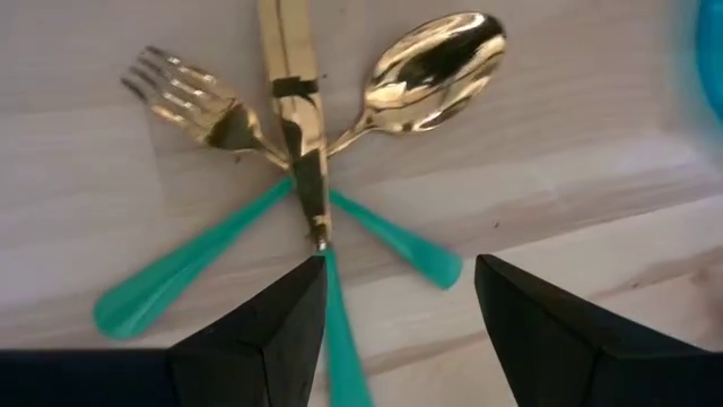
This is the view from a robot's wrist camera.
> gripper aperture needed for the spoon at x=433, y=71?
3.9cm
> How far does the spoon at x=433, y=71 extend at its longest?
9.0cm
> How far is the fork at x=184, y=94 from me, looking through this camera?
14.1cm
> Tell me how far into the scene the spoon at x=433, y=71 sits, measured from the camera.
15.3cm
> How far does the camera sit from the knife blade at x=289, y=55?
14.5cm
